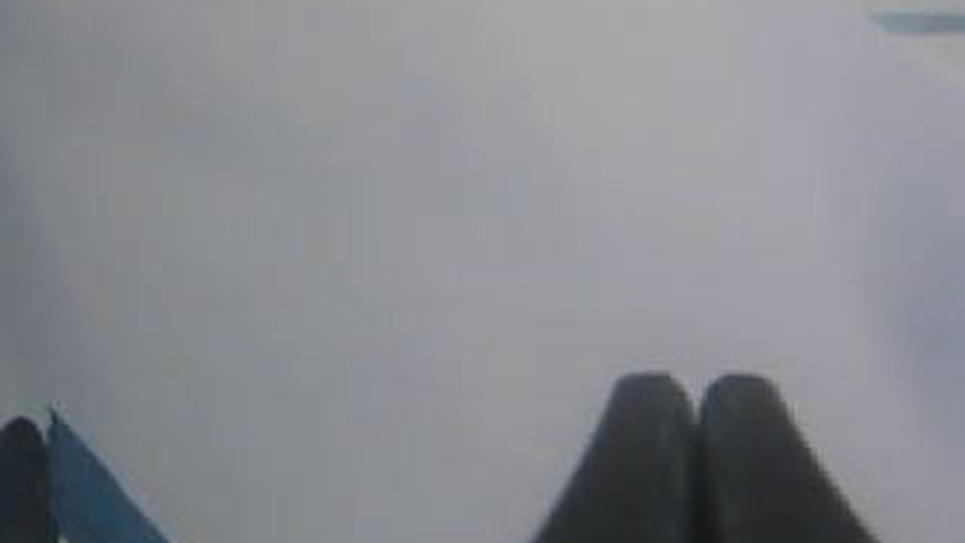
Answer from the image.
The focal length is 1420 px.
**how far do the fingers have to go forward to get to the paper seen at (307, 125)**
Roughly 4.7 centimetres.

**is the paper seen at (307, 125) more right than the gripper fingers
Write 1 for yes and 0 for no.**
0

